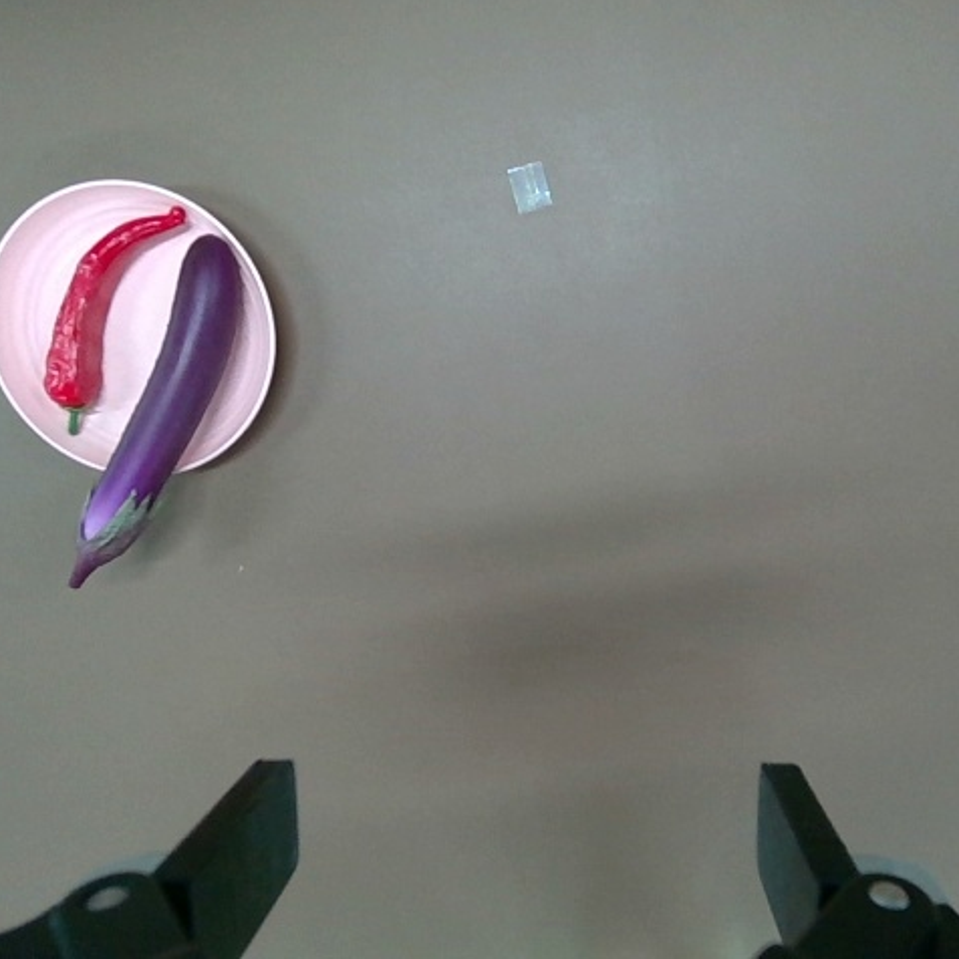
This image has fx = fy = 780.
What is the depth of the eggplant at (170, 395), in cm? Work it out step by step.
Real size ≈ 22.8 cm
Endpoints: (104, 562), (230, 248)
Apparent size = sqrt((230 - 104)^2 + (562 - 248)^2) = 338 px
Distance = focal length * real size / apparent size = 780 * 22.8 / 338 = 52.6 cm
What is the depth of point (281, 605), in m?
0.587
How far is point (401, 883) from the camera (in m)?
0.632
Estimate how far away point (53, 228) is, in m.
0.527
